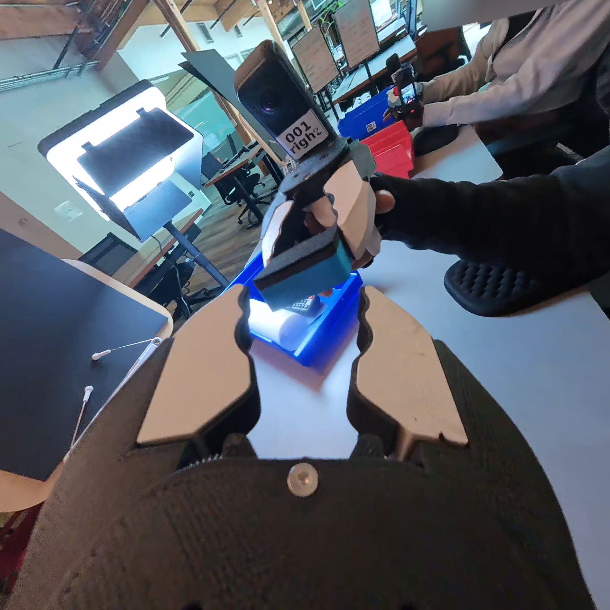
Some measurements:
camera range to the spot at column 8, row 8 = 325 cm
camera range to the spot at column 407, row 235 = 30 cm
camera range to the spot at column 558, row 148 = 79 cm
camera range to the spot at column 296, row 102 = 20 cm
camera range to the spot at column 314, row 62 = 193 cm
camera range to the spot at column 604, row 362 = 27 cm
